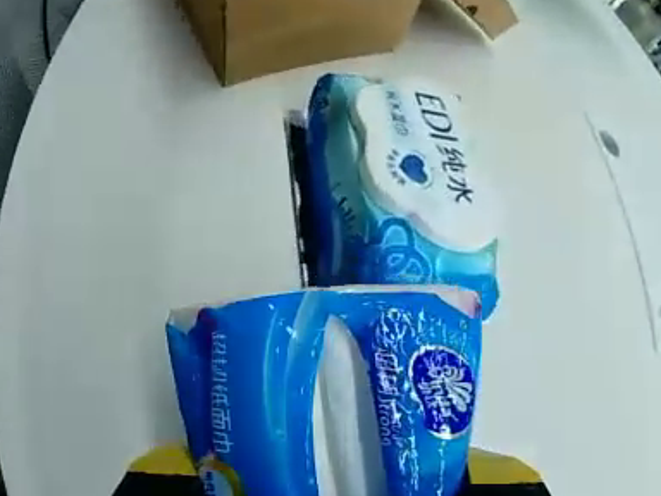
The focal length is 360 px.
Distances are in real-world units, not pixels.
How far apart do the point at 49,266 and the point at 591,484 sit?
1.419 feet

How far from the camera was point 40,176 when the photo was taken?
188 millimetres

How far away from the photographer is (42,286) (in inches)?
6.59

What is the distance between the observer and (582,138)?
325mm

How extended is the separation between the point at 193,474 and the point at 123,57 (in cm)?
29.9

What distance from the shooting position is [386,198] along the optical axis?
15.4 centimetres

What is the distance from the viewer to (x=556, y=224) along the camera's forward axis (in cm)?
26.7

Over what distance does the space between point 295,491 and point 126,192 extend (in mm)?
199

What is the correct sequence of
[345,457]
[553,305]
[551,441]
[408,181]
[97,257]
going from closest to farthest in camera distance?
[345,457] → [408,181] → [97,257] → [551,441] → [553,305]

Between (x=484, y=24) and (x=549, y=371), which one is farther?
(x=484, y=24)

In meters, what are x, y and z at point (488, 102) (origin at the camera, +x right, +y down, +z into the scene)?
(0.144, -0.138, 0.297)

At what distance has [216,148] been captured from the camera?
8.69 inches

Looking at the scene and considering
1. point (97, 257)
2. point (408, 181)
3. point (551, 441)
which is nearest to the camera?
point (408, 181)

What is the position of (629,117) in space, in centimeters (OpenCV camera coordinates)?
(45.6, -21.5, 39.6)

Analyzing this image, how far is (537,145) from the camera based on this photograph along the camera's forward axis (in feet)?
0.97

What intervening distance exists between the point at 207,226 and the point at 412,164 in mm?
119

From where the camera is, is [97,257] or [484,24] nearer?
[97,257]

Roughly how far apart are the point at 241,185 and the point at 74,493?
0.21 m

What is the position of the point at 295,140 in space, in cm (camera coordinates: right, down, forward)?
(-2.3, -7.2, 23.4)

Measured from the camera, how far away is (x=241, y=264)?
0.20m

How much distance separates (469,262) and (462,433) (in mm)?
99

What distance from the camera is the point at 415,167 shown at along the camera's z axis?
161 mm
